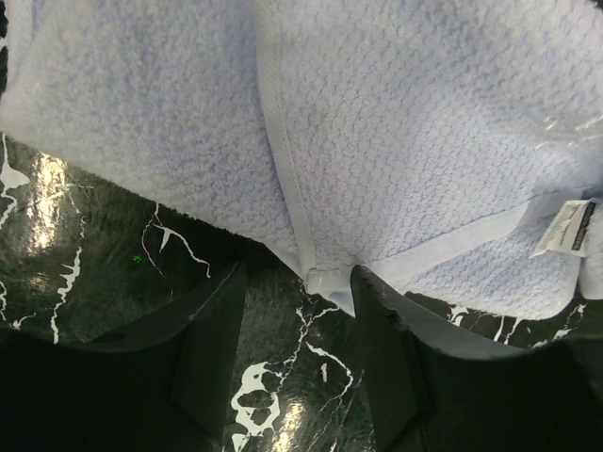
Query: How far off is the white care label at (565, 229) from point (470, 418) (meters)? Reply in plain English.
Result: distance from point (470, 418) to the white care label at (565, 229) is roughly 0.150 m
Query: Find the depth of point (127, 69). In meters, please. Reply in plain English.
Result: In this image, the depth of point (127, 69) is roughly 0.111 m.
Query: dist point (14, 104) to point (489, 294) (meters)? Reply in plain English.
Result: In the real scene, point (14, 104) and point (489, 294) are separated by 0.196 m, point to point.
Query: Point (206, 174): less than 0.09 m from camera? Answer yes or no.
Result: No
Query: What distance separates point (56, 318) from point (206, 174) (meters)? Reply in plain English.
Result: Going straight from point (56, 318) to point (206, 174) covers 0.082 m.
